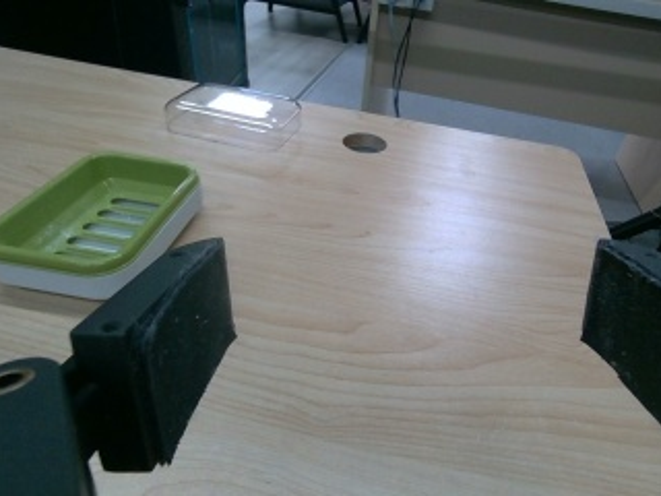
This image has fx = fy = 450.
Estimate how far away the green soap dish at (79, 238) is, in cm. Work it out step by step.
True size ≈ 13.7 cm
Edge pixels: (13, 284), (185, 165)
Apparent size = √((185 - 13)² + (284 - 165)²) = 209 px
Distance = focal length × true size / apparent size = 450 × 13.7 / 209 = 29.5 cm
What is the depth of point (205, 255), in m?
0.087
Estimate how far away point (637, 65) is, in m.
1.219
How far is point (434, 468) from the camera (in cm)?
22.1
